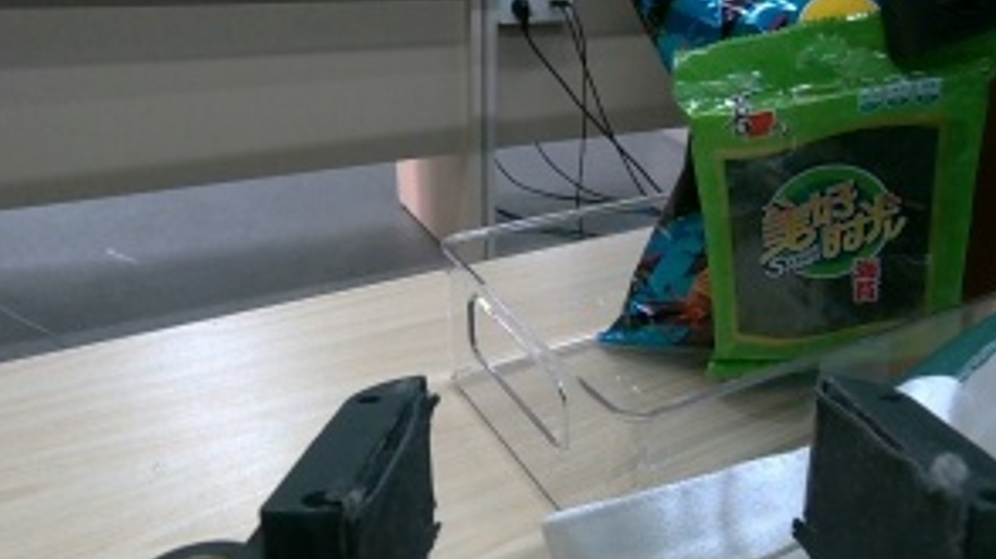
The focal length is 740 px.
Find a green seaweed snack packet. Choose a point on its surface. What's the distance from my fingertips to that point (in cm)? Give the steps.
Where the fingertips would meet: at (627, 425), depth ≈ 11.4 cm
Green seaweed snack packet: at (838, 133), depth ≈ 29.0 cm
Forward = object depth - fingertip depth = 29.0 - 11.4 = 17.6 cm
Right of the fingertips ≈ 9.9 cm
Down from the fingertips ≈ -10.4 cm
Straight-line distance = sqrt(forward^2 + right^2 + down^2) = sqrt(17.6^2 + 9.9^2 + (-10.4)^2) = 22.7 cm
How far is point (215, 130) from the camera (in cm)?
136.9
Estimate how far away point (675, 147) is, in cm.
189.0
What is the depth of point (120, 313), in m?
1.626
